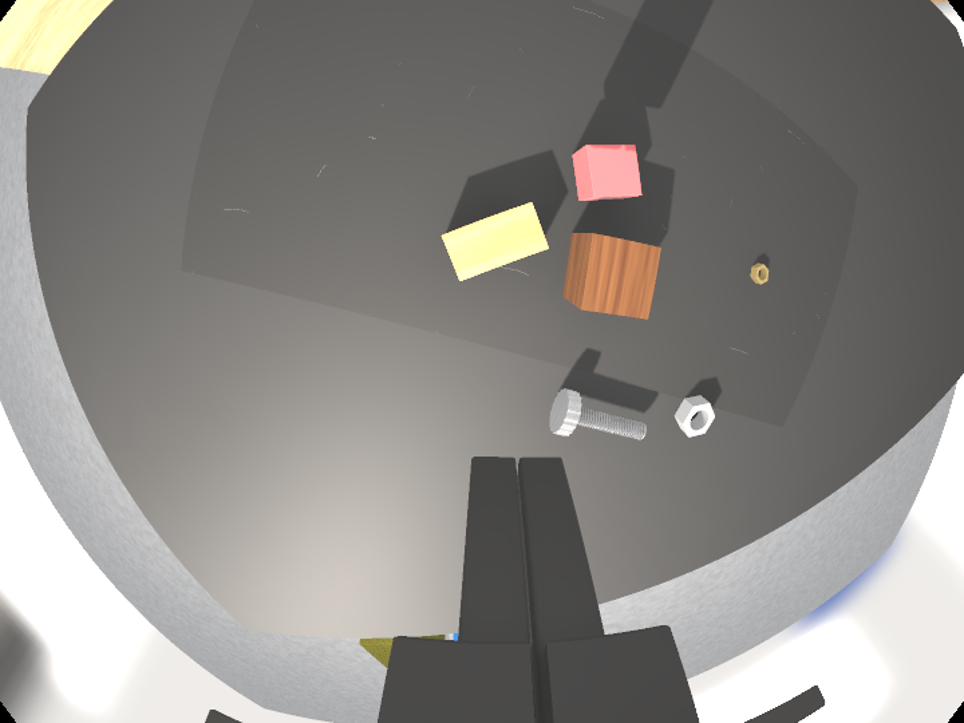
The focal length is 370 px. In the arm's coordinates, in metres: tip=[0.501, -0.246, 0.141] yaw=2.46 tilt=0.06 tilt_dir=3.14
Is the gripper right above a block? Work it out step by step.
Block: pixel (496, 241)
Going straight down, the gripper lands at: (494, 353)
Offset right in the picture ~ -0.002 m
Offset up in the picture ~ 0.068 m
Picture right, in the arm's axes = (cos(yaw), sin(yaw)) = (cos(2.46), sin(2.46)) = (-0.777, 0.630)
Picture up, in the arm's axes = (-sin(yaw), cos(yaw)) = (-0.630, -0.777)
Move = offset right * picture right + offset up * picture up = -0.002 * (-0.777, 0.630) + 0.068 * (-0.630, -0.777) = (-0.041, -0.054) m
New position = tip + move = (0.501, -0.246) + (-0.041, -0.054) = (0.460, -0.300) m
Distance to move = sqrt((-0.041)**2 + (-0.054)**2) = 0.068 m
Lined up (within 0.02 m)? 0.068 >= 0.02, so no
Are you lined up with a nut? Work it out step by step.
Nut: pixel (699, 421)
Going straight down, the gripper lands at: (494, 353)
Offset right in the picture ~ 0.156 m
Offset up in the picture ~ -0.050 m
Picture right, in the arm's axes = (cos(yaw), sin(yaw)) = (cos(2.46), sin(2.46)) = (-0.777, 0.630)
Picture up, in the arm's axes = (-sin(yaw), cos(yaw)) = (-0.630, -0.777)
Move = offset right * picture right + offset up * picture up = 0.156 * (-0.777, 0.630) + (-0.050) * (-0.630, -0.777) = (-0.090, 0.137) m
New position = tip + move = (0.501, -0.246) + (-0.090, 0.137) = (0.411, -0.109) m
Distance to move = sqrt((-0.090)**2 + 0.137**2) = 0.164 m
Lined up (within 0.02 m)? 0.164 >= 0.02, so no
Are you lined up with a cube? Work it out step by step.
Cube: pixel (607, 172)
Going straight down, the gripper lands at: (494, 353)
Offset right in the picture ~ 0.054 m
Offset up in the picture ~ 0.107 m
Picture right, in the arm's axes = (cos(yaw), sin(yaw)) = (cos(2.46), sin(2.46)) = (-0.777, 0.630)
Picture up, in the arm's axes = (-sin(yaw), cos(yaw)) = (-0.630, -0.777)
Move = offset right * picture right + offset up * picture up = 0.054 * (-0.777, 0.630) + 0.107 * (-0.630, -0.777) = (-0.109, -0.049) m
New position = tip + move = (0.501, -0.246) + (-0.109, -0.049) = (0.392, -0.295) m
Distance to move = sqrt((-0.109)**2 + (-0.049)**2) = 0.120 m
Lined up (within 0.02 m)? 0.120 >= 0.02, so no
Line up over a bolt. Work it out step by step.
Bolt: pixel (569, 415)
Going straight down, the gripper lands at: (494, 353)
Offset right in the picture ~ 0.043 m
Offset up in the picture ~ -0.029 m
Picture right, in the arm's axes = (cos(yaw), sin(yaw)) = (cos(2.46), sin(2.46)) = (-0.777, 0.630)
Picture up, in the arm's axes = (-sin(yaw), cos(yaw)) = (-0.630, -0.777)
Move = offset right * picture right + offset up * picture up = 0.043 * (-0.777, 0.630) + (-0.029) * (-0.630, -0.777) = (-0.015, 0.050) m
New position = tip + move = (0.501, -0.246) + (-0.015, 0.050) = (0.486, -0.196) m
Distance to move = sqrt((-0.015)**2 + 0.050**2) = 0.052 m
Lined up before moving (within 0.02 m)? 0.052 >= 0.02, so no
